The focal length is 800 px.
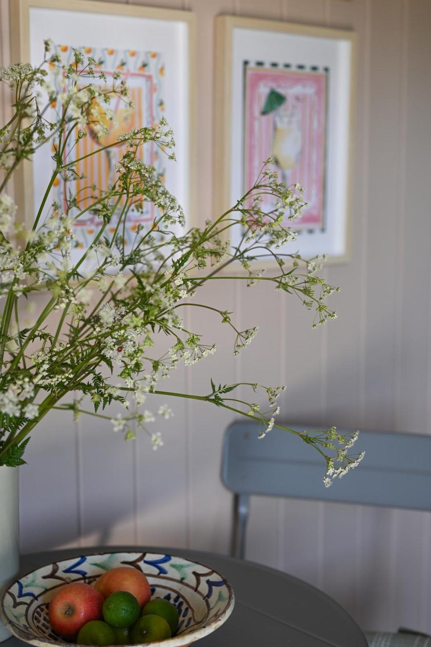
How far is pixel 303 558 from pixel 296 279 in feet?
4.03

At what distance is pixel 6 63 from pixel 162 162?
1.26ft

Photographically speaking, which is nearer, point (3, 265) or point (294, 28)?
point (3, 265)

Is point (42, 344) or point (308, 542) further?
point (308, 542)

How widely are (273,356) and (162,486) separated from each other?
1.39 feet

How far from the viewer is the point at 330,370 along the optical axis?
2.12 meters

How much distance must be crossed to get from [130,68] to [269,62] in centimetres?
38

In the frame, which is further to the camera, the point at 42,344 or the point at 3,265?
the point at 42,344

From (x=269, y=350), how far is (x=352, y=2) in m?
0.90

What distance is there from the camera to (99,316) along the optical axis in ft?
3.69

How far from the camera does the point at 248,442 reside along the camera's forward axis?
1.93m

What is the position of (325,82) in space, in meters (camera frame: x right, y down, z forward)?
(0.27, -0.60, 1.98)

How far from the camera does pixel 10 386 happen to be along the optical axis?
1019mm

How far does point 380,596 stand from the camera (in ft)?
7.65

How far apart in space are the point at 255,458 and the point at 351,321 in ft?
1.54

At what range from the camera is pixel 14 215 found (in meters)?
1.54

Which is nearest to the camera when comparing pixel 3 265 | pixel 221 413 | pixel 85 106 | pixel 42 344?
pixel 3 265

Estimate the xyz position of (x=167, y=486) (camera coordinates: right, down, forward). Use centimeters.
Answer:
(-11, 38, 186)

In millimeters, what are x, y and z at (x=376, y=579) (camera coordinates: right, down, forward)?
(465, 743, 2315)

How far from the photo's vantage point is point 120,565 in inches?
54.3

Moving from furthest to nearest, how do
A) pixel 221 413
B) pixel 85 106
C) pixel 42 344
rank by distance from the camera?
pixel 221 413 → pixel 42 344 → pixel 85 106

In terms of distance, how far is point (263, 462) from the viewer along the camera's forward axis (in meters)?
1.94

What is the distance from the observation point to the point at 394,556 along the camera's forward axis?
2337mm
